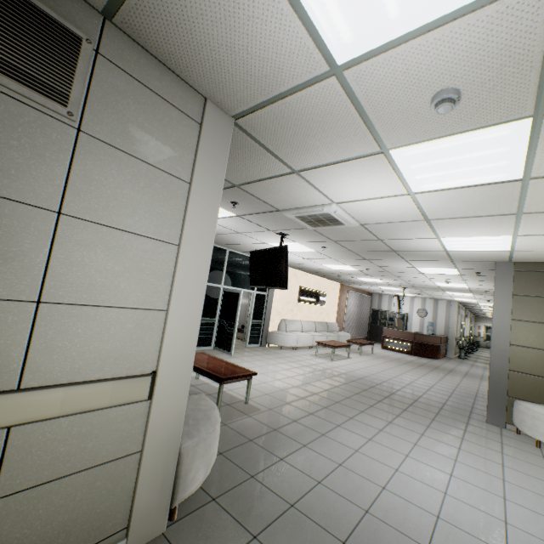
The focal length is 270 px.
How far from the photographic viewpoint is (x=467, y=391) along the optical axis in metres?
7.91

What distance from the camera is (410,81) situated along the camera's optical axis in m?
1.72

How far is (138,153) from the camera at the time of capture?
1.79 metres

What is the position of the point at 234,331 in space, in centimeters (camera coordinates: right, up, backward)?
(-113, -176, -812)

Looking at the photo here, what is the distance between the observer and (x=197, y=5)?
1446mm

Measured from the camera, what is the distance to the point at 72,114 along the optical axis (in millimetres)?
1486

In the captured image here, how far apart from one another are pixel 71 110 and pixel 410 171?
2.81 meters

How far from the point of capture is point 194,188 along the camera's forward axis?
208cm

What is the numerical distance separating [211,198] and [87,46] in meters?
1.10

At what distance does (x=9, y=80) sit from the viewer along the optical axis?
4.25 feet

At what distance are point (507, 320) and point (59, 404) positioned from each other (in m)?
7.15

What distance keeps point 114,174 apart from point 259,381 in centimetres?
534

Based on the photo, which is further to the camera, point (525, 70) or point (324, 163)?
point (324, 163)

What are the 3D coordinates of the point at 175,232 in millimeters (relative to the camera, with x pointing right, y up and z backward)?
(-714, 293, -2014)

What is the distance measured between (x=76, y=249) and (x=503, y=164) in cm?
340

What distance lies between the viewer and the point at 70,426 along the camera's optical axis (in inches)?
61.5

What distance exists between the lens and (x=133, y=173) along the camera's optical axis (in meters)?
1.77

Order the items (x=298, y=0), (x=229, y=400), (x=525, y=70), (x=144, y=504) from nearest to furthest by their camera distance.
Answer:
(x=298, y=0), (x=525, y=70), (x=144, y=504), (x=229, y=400)

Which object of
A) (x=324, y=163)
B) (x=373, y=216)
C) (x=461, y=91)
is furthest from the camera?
(x=373, y=216)

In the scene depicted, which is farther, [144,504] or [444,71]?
[144,504]

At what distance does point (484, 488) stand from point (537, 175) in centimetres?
348

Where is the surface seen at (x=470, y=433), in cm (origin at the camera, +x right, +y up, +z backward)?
(346, -283, -475)

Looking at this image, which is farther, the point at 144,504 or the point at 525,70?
the point at 144,504
